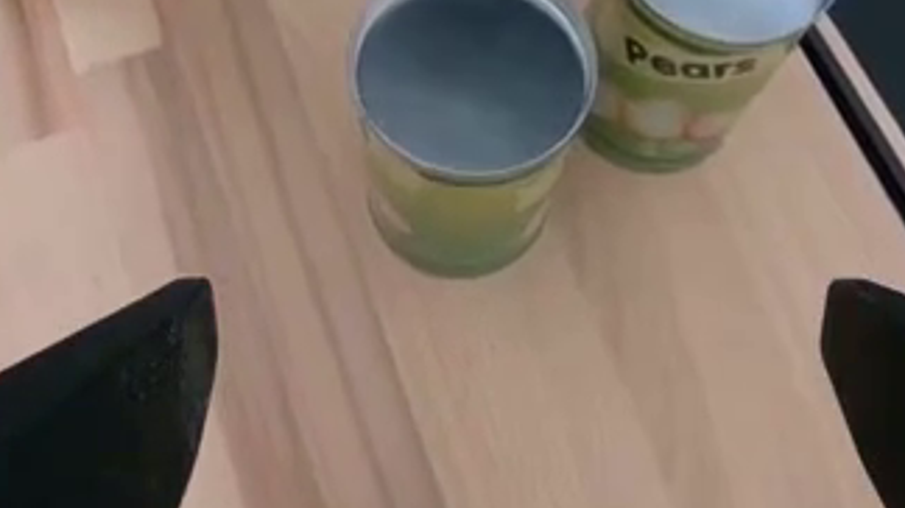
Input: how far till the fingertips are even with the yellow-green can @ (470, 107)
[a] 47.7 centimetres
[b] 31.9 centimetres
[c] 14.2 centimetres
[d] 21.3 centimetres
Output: c
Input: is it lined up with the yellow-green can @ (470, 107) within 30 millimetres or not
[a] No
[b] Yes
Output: b
